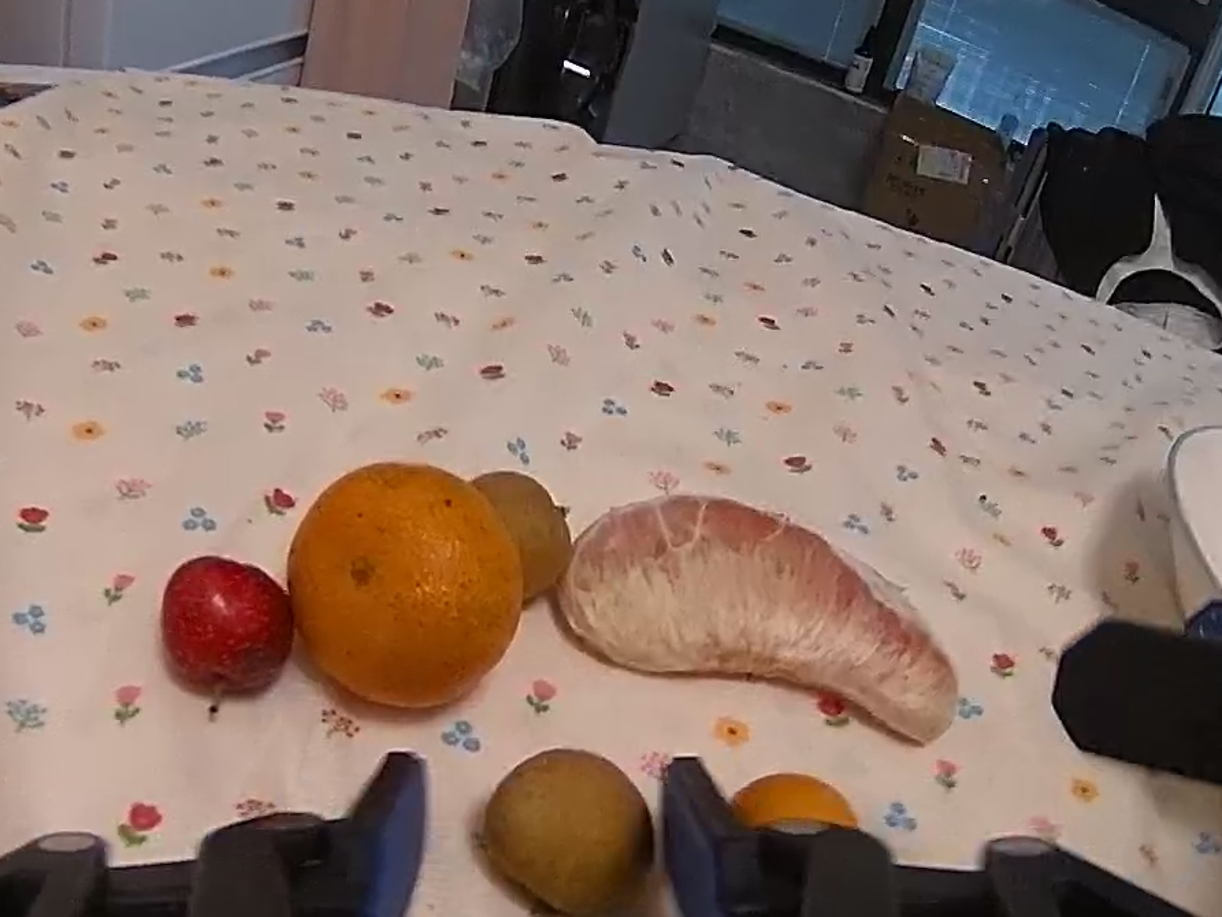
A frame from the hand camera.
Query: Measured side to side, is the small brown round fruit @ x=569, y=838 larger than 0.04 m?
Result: nope
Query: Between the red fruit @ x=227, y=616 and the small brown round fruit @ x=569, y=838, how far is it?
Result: The segment joining the small brown round fruit @ x=569, y=838 and the red fruit @ x=227, y=616 has a length of 6.8 cm.
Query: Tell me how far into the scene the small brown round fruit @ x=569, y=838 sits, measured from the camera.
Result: The range from the camera to the small brown round fruit @ x=569, y=838 is 15.2 cm.
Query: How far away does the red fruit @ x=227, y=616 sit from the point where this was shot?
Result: From where the picture was taken, the red fruit @ x=227, y=616 is about 16.6 cm away.
